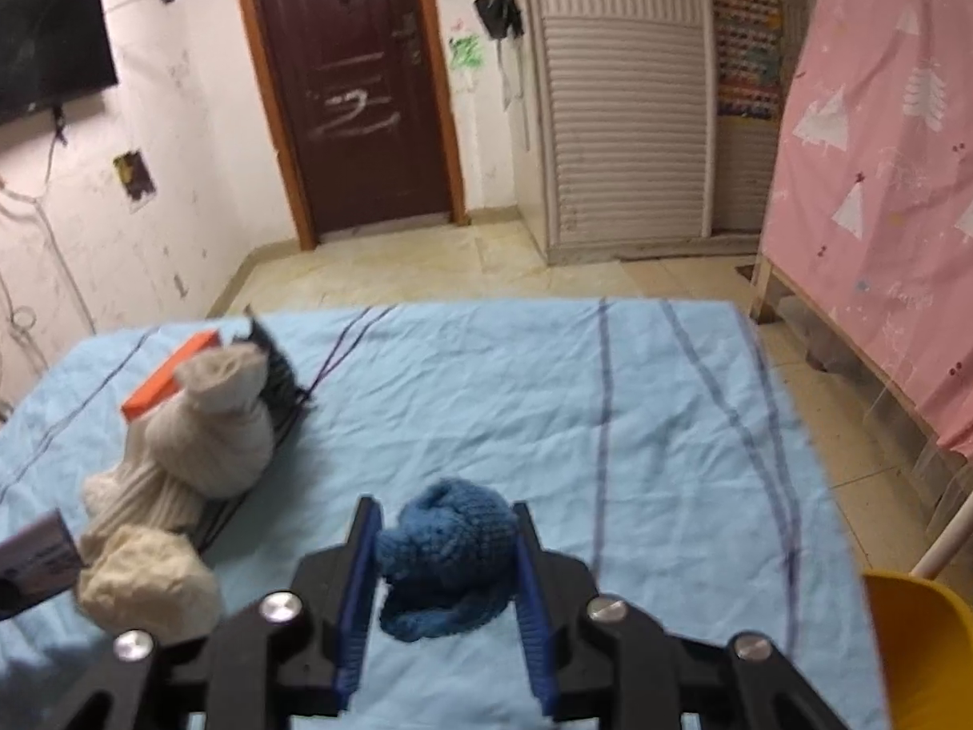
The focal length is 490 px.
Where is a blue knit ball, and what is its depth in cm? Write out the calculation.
Position in the image: (444, 567)
Endpoints: (377, 562), (517, 555)
Size in the image = sqrt((517 - 377)^2 + (562 - 555)^2) = 140 px
Physical size: about 3.1 cm
Depth = focal length * physical size / size in the image = 490 * 3.1 / 140 = 10.8 cm
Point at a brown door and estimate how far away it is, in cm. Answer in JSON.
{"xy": [353, 81], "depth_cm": 203.8}
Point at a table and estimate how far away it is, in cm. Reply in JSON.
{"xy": [593, 417], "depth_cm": 23.5}
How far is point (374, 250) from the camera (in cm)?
239.1
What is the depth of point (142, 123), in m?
1.460
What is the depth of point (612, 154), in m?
1.695
